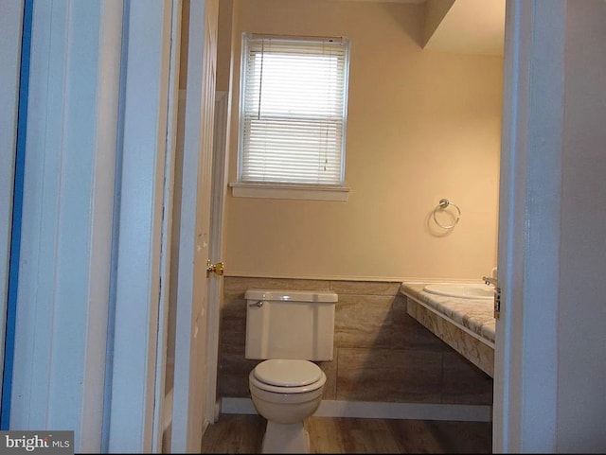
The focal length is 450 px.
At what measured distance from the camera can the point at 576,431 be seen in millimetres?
817

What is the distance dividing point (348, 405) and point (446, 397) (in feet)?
1.83

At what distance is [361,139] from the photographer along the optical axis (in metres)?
2.63

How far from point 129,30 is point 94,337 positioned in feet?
1.80

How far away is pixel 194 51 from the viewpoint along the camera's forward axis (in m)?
0.93

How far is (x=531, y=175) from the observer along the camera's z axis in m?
0.80

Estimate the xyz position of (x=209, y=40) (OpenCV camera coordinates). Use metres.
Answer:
(-0.25, -0.50, 1.20)

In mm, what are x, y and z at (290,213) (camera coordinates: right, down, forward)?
(-75, -83, 2604)

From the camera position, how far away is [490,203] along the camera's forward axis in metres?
2.64

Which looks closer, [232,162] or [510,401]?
[510,401]

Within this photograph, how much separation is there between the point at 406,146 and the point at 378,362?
1.27 meters

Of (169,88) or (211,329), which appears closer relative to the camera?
(169,88)

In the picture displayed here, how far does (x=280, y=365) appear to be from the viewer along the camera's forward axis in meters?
2.09

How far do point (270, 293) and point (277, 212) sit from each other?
50 cm

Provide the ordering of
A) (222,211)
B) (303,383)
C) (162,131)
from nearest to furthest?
(162,131), (303,383), (222,211)

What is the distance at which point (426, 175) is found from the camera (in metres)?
2.63

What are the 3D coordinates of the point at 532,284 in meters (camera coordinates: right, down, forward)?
(0.41, 0.10, 0.80)

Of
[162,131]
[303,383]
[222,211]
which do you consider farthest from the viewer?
[222,211]

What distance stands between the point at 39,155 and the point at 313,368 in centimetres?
160

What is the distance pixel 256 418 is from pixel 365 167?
1.48 meters

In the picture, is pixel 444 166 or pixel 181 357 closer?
pixel 181 357

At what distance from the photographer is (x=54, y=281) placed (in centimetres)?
75

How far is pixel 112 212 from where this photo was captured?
2.61 feet
